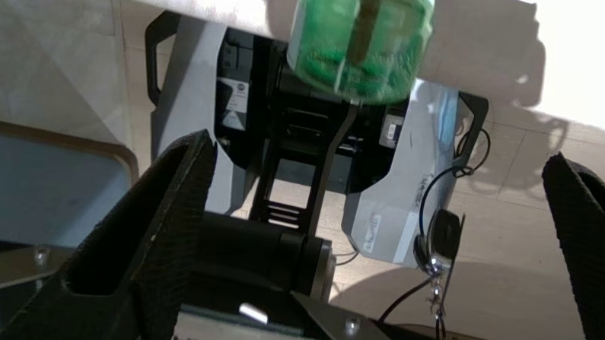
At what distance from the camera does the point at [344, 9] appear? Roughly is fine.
roughly 17 cm
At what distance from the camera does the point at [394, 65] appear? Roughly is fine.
roughly 18 cm
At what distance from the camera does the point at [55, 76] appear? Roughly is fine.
roughly 116 cm
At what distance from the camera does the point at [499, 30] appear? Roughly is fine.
roughly 22 cm
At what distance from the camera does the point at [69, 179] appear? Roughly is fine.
roughly 117 cm
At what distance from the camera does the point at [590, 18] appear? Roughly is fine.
roughly 21 cm
